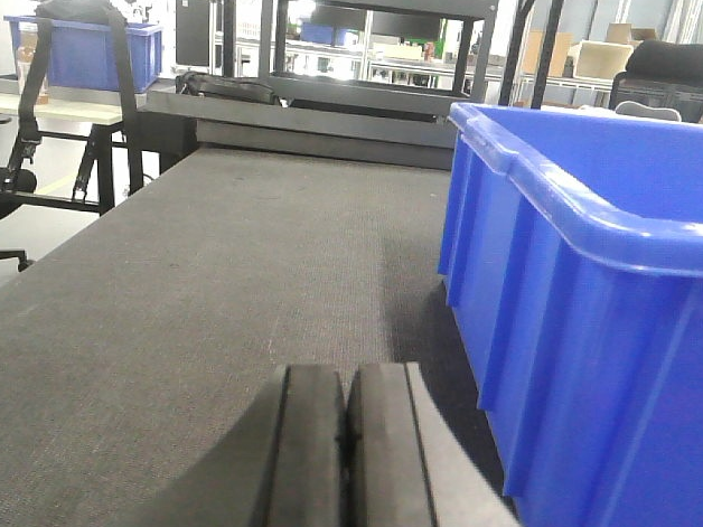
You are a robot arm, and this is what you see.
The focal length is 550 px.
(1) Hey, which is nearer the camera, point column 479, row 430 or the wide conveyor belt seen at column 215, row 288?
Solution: point column 479, row 430
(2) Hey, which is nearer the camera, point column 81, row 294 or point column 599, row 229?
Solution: point column 599, row 229
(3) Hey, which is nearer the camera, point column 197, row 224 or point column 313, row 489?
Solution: point column 313, row 489
